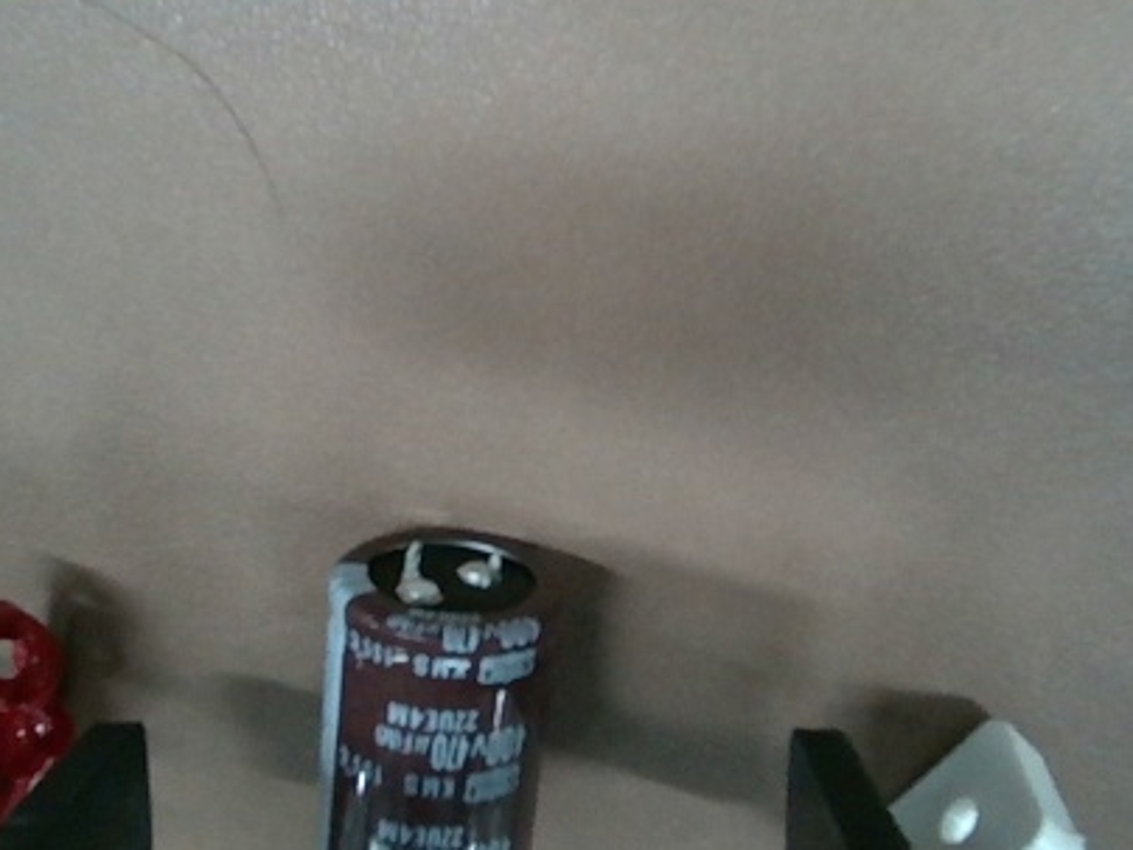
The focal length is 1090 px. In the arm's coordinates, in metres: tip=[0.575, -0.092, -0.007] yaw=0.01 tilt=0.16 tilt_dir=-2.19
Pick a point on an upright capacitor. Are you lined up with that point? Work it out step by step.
Upright capacitor: at (433, 730)
Where the gripper would land: (468, 787)
Offset right in the image ≈ 0.001 m
Offset up in the image ≈ 0.027 m
Image right, in the arm's axes = (cos(yaw), sin(yaw)) = (cos(0.01), sin(0.01)) = (1.000, 0.010)
Image up, in the arm's axes = (-sin(yaw), cos(yaw)) = (-0.010, 1.000)
Move = offset right · image right + offset up · image up = 0.001 · (1.000, 0.010) + 0.027 · (-0.010, 1.000) = (0.001, 0.027) m
Target = tip + move = (0.575, -0.092) + (0.001, 0.027) = (0.576, -0.065) m
Length of the move = √(0.001² + 0.027²) = 0.027 m
Lined up (within 0.02 m)? 0.027 ≥ 0.02, so no
